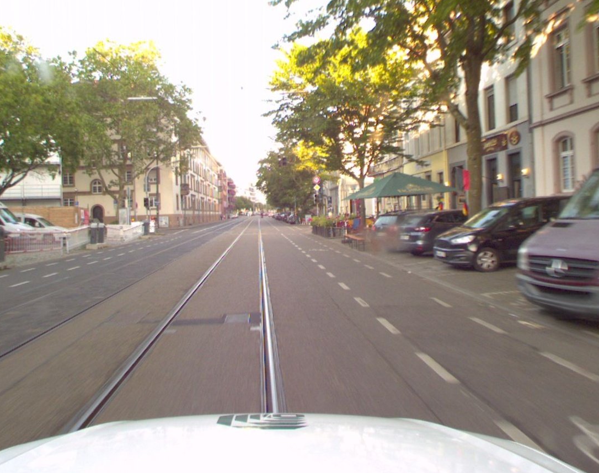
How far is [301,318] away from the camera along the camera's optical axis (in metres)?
7.86

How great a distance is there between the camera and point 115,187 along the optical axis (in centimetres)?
6465

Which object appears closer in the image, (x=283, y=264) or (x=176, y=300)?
(x=176, y=300)

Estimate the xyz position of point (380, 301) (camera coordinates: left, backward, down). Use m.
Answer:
(-1.33, -9.49, 1.10)

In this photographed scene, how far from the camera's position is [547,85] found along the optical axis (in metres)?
20.1

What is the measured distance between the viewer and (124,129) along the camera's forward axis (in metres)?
53.6

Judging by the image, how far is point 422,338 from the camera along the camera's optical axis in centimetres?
687

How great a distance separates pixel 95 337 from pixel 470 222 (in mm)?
10458

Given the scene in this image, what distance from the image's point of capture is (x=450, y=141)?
30.0 m

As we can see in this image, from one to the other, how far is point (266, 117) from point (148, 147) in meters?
32.3

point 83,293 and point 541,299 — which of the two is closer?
point 541,299

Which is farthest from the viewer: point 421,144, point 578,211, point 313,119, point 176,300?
point 421,144

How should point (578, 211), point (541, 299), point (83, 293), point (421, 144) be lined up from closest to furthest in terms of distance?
point (541, 299) < point (578, 211) < point (83, 293) < point (421, 144)

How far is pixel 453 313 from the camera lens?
27.8 ft

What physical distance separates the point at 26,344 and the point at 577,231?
277 inches

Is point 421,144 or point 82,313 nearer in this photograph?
point 82,313

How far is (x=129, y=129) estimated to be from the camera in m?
52.9

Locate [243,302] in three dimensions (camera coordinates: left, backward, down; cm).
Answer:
(103, -922, 111)

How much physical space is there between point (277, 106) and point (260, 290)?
23888 millimetres

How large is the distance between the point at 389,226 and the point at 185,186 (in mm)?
58843

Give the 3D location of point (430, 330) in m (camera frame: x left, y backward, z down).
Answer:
(-1.66, -7.29, 1.20)

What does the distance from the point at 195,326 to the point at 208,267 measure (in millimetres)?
8321

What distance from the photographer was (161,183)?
65.1 meters
